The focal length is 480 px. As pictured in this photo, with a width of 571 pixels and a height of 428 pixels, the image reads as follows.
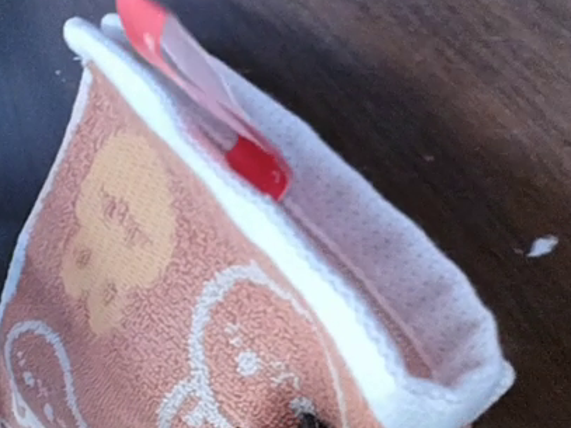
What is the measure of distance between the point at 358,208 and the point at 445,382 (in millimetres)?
36

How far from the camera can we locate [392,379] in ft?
0.23

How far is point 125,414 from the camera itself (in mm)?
131

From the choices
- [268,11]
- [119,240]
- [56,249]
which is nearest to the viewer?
[268,11]

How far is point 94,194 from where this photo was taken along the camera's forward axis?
13.7cm

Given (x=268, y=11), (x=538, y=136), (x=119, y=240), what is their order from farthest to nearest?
(x=119, y=240), (x=268, y=11), (x=538, y=136)

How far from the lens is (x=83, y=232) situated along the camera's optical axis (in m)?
0.14

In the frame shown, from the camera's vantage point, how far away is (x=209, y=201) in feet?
0.35

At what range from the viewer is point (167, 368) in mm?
118

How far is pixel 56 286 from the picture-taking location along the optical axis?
5.95 inches

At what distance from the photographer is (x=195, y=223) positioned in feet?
0.37

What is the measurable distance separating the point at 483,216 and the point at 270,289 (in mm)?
45

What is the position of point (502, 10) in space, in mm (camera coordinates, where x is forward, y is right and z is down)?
(77, 41, -37)

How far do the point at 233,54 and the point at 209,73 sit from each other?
14 mm

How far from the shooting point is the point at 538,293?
0.251ft

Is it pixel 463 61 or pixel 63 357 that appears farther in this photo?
pixel 63 357

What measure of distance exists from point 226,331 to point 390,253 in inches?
1.69

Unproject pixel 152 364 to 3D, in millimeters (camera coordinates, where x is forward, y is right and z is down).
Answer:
(121, -36, 41)

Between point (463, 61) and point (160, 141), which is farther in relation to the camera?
point (160, 141)

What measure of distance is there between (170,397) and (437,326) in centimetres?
7.4

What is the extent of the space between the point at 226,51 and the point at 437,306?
0.252 feet

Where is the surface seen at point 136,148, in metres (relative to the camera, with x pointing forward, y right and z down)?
(0.124, -0.040, -0.018)

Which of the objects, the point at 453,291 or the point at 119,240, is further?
the point at 119,240
